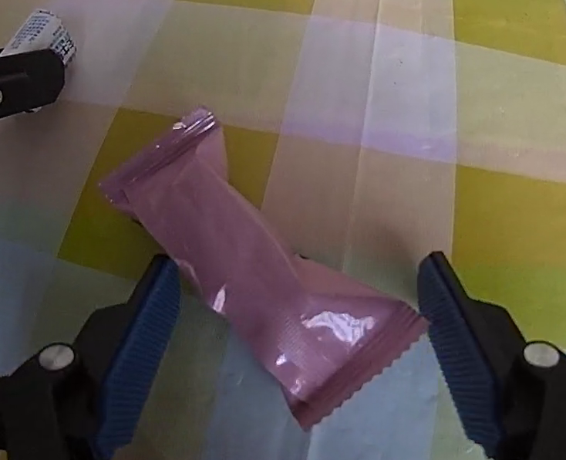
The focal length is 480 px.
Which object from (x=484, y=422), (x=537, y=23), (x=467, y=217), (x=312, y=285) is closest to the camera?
(x=484, y=422)

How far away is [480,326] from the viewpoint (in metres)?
0.09

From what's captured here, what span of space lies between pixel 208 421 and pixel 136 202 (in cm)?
6.1

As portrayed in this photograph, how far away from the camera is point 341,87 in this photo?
156 millimetres

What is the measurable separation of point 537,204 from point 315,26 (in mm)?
104

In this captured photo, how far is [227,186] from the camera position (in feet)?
0.39

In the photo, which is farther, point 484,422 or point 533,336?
point 533,336

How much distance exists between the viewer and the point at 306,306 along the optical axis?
10.9 centimetres

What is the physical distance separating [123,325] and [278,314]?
0.04 meters

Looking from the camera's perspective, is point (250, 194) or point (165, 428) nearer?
point (165, 428)

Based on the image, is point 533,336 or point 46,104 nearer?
point 533,336

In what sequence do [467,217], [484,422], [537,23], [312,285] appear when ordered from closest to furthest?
[484,422], [312,285], [467,217], [537,23]

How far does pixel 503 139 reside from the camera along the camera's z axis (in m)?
0.15

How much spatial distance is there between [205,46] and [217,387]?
11.9 cm

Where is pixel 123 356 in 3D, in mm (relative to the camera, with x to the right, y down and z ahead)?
(-29, 24, 83)

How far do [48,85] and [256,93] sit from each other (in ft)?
0.24

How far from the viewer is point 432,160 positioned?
145 mm

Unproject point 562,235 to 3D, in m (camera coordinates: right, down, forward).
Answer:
(0.089, 0.005, 0.134)

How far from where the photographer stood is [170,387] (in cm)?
12.1

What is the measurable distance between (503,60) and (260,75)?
0.09 meters

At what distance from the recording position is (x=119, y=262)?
13.4cm

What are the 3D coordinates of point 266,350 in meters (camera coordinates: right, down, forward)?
(-0.004, 0.028, 0.110)

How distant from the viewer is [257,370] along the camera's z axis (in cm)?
12.3
